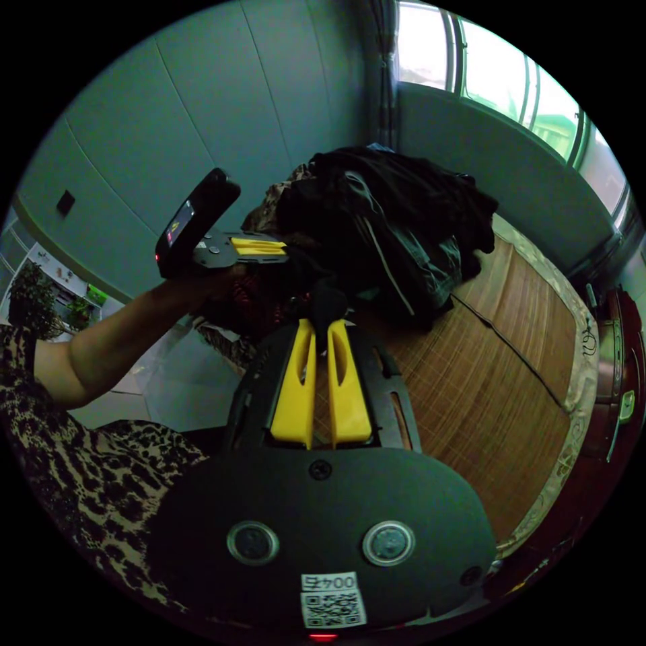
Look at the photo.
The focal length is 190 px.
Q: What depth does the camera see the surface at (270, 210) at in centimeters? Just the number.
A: 79.2
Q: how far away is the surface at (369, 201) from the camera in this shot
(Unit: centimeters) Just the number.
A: 63.6
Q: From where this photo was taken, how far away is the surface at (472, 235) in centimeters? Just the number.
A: 72.4
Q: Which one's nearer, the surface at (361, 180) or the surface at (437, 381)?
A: surface at (361, 180)
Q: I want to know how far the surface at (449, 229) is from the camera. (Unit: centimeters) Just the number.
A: 67.7
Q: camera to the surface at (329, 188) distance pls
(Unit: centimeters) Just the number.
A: 66.2
